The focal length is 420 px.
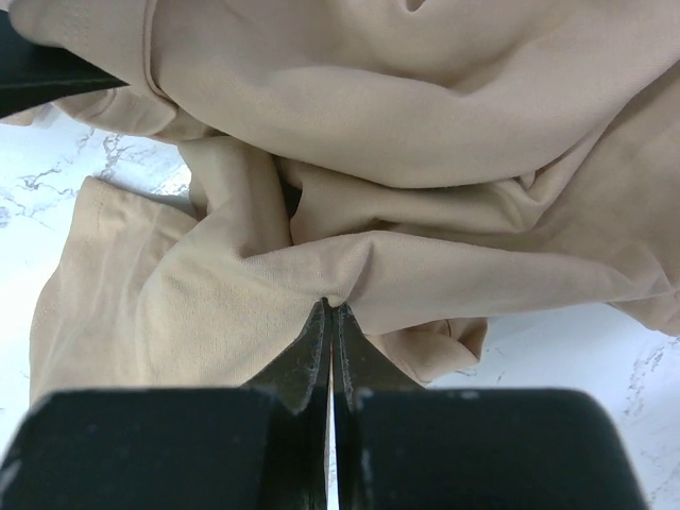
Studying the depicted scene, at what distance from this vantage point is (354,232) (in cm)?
16.0

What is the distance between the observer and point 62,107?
0.648ft

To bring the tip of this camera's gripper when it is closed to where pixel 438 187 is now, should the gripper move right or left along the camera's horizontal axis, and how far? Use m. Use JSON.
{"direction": "right", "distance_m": 0.040}

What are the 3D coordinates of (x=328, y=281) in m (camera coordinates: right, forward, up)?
(-0.003, 0.128, -0.008)

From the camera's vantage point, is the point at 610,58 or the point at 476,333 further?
the point at 476,333

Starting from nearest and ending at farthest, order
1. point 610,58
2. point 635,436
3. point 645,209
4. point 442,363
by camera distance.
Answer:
point 610,58, point 645,209, point 442,363, point 635,436

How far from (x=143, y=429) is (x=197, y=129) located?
16.9cm

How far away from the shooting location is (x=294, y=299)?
0.131 metres

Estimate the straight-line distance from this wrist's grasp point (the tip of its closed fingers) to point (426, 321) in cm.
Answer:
3.7

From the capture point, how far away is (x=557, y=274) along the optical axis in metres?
0.142

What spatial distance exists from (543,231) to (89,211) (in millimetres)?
234

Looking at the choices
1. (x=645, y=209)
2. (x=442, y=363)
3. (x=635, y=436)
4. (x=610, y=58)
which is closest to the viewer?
(x=610, y=58)

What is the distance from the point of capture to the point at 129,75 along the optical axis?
0.453ft

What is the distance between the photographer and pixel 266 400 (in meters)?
0.035

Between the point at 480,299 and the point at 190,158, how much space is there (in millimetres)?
131

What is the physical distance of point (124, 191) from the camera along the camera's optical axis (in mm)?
229

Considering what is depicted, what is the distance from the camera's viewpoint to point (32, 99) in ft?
0.447

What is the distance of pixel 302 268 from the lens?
13.0 centimetres

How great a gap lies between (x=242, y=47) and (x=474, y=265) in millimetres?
106

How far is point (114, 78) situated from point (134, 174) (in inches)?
3.45

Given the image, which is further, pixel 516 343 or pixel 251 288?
pixel 516 343

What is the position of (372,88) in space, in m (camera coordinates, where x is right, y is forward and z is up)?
(0.011, 0.128, 0.052)

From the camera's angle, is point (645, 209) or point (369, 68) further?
point (645, 209)

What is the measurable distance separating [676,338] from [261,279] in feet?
0.698

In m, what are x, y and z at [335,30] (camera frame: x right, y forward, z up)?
(-0.001, 0.138, 0.076)

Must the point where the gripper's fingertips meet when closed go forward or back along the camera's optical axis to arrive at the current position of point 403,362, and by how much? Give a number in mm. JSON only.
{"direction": "forward", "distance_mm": 49}

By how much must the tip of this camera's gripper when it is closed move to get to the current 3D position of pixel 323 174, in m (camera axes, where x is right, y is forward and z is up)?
(-0.004, 0.009, 0.052)
